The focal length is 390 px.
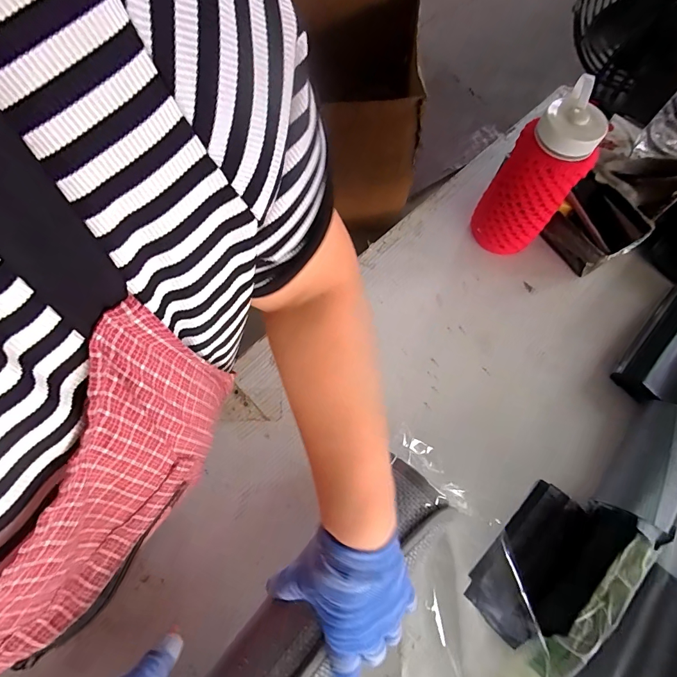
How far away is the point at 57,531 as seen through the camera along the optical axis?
0.172 metres

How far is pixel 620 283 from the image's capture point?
1.938ft

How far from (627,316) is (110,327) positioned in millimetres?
648

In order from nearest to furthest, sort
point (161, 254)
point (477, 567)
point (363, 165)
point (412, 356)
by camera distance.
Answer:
point (161, 254) < point (477, 567) < point (412, 356) < point (363, 165)

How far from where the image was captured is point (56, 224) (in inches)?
5.33

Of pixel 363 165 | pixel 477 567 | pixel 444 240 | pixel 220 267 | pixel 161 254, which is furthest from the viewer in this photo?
pixel 363 165

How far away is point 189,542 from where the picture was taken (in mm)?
444

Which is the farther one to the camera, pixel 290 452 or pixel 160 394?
pixel 290 452

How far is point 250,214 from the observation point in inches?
7.10

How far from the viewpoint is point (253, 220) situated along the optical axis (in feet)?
0.603

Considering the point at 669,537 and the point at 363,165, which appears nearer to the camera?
the point at 669,537

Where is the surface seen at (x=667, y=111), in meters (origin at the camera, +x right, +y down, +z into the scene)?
(0.526, -0.362, 0.624)

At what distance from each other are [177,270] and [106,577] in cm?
18.8

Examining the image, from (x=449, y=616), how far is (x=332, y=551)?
22.5cm

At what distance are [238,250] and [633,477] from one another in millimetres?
520

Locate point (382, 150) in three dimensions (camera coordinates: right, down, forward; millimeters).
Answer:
(141, -604, 1257)

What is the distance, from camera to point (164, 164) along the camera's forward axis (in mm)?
144

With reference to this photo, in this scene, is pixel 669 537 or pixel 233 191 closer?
pixel 233 191

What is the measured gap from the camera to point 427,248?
59.7 centimetres

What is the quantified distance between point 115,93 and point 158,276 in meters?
0.069

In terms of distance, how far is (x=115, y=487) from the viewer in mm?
205

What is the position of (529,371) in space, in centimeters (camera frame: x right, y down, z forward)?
(26.2, 4.5, 53.4)

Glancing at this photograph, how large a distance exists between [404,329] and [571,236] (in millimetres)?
278
